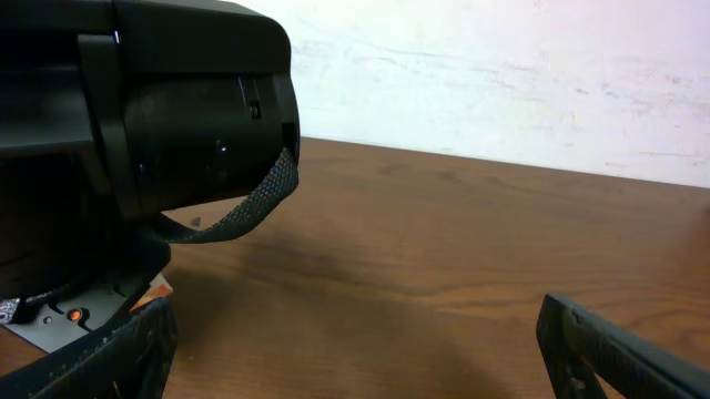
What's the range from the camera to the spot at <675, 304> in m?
Approximately 0.340 m.
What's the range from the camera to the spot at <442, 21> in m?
Approximately 0.488 m.
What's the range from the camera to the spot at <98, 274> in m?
Approximately 0.162 m.
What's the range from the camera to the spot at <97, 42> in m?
Approximately 0.088 m.
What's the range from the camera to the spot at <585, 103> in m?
Approximately 0.516 m.
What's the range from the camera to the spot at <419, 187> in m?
Approximately 0.488 m.
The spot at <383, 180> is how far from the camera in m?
The spot at <383, 180> sits about 0.498 m away.
